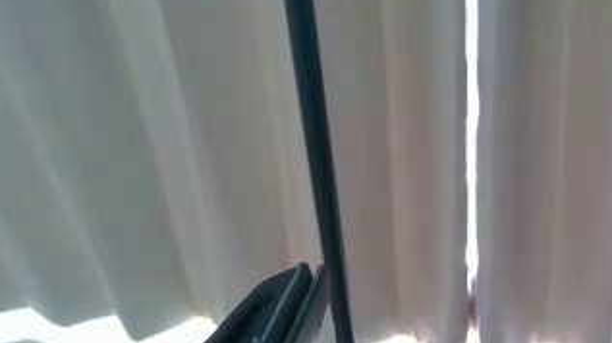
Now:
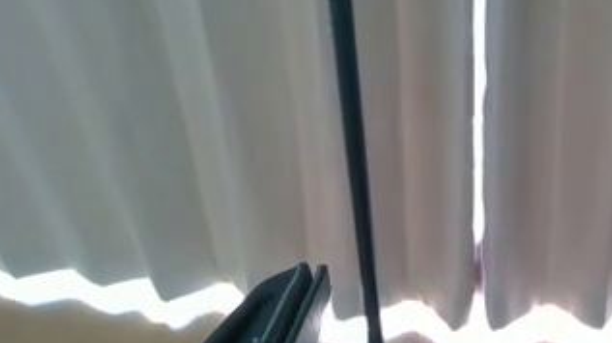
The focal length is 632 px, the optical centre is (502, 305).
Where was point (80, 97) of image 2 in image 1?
[27, 126]
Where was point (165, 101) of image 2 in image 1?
[123, 130]
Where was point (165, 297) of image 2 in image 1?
[135, 336]
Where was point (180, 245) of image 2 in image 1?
[146, 283]
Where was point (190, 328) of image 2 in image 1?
out of view
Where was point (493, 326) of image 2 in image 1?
out of view
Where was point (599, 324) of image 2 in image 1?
out of view
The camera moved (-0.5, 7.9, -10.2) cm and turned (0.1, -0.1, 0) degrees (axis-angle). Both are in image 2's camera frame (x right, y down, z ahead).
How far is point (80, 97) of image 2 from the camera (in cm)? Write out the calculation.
In image 1: (27, 126)
Lens distortion: small
Corrected for the turn = (27, 126) rotated by (-0.1, 0.1, 0) degrees = (29, 127)
Shift in x = 29 - 80 = -51 px
Pixels from centre = 29 - 502 = -473 px
Depth = (focal length * move right - pixels from centre * move ahead) / shift = (632 * (-0.5) - (-473) * (-10.2)) / (-51) = (-316 - 4824.6) / (-51) = -5140.6 / (-51) = 100.8 cm
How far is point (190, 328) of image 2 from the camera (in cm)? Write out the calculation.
In image 1: out of view, so can't triangulate
Depth: about 121.0 cm
